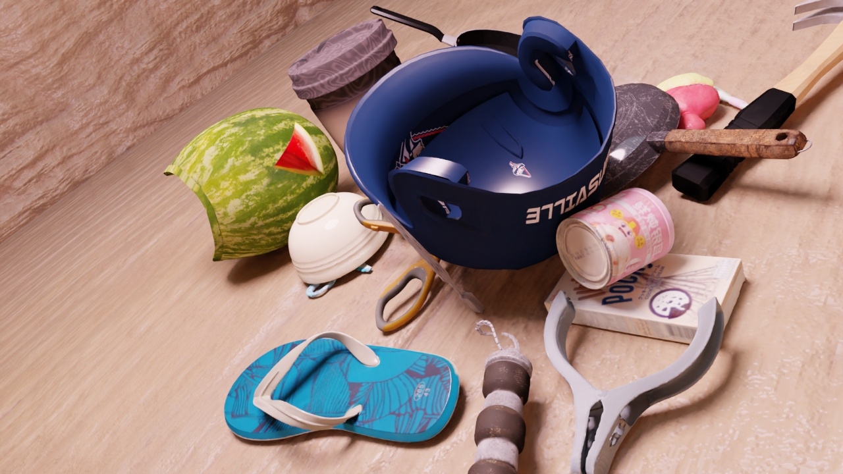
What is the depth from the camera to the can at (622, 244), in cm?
51.8
